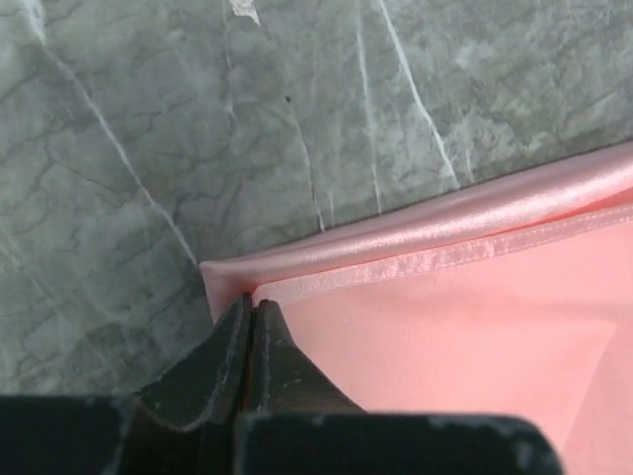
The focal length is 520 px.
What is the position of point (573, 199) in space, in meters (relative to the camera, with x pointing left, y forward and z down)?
(-0.095, 0.198, -0.014)

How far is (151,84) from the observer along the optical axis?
14.2 cm

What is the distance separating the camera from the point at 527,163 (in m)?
0.214

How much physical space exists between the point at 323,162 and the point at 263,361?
0.294 feet

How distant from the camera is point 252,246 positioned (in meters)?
0.160

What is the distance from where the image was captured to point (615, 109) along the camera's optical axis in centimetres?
23.7

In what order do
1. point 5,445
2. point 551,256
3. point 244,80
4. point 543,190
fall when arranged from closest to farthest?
point 5,445 < point 244,80 < point 543,190 < point 551,256

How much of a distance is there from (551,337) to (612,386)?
0.053 meters

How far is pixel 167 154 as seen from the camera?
0.478 ft

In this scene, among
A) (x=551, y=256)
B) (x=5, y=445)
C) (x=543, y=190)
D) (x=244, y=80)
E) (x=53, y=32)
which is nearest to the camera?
(x=5, y=445)

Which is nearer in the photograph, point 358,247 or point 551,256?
point 358,247

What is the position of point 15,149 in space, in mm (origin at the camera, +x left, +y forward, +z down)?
(77, 127, -23)

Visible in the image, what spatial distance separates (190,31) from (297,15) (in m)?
0.035

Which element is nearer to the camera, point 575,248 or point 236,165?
point 236,165

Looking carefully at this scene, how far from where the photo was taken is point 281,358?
0.096m

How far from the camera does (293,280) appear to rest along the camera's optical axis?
162 millimetres

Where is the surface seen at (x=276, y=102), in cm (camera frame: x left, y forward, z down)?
(1.2, 16.0, -4.1)

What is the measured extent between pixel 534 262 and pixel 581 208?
0.028 metres

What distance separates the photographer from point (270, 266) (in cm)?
15.7

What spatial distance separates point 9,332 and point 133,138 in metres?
0.061

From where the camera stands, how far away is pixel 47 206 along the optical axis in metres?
0.131

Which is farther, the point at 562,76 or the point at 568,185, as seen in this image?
the point at 562,76
